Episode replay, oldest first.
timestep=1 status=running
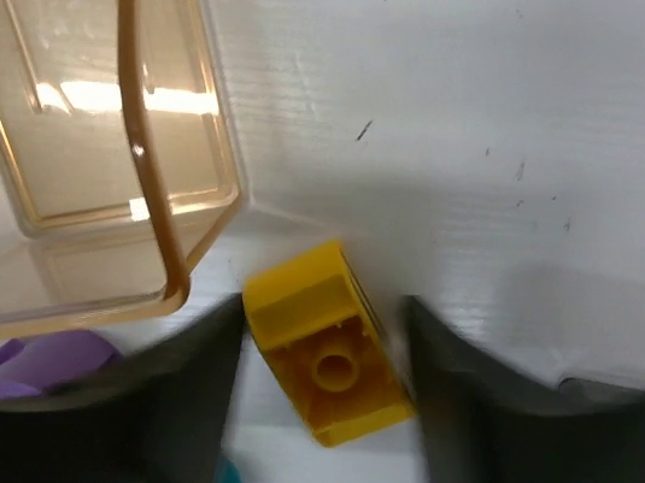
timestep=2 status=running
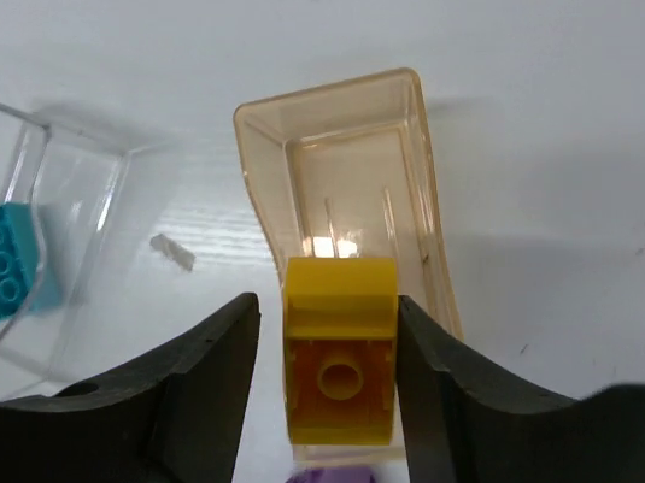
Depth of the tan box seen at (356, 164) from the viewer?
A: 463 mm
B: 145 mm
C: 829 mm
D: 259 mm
D: 259 mm
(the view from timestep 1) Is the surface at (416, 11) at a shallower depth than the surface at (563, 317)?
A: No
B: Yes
B: Yes
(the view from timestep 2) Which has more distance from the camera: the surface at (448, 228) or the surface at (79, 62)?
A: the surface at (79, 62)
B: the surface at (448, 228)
A: the surface at (79, 62)
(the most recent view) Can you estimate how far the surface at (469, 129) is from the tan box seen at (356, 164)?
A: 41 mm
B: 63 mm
B: 63 mm
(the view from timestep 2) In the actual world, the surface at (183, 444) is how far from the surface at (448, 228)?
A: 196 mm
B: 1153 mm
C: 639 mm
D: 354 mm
A: 196 mm
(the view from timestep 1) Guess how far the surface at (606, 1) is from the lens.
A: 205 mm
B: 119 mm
B: 119 mm
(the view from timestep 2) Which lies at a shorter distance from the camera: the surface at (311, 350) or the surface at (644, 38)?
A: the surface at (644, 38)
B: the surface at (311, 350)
B: the surface at (311, 350)
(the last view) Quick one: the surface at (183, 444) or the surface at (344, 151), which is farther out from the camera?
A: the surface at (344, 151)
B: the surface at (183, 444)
A: the surface at (344, 151)
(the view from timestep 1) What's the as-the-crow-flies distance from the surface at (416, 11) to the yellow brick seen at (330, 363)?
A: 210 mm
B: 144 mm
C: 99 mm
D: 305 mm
C: 99 mm
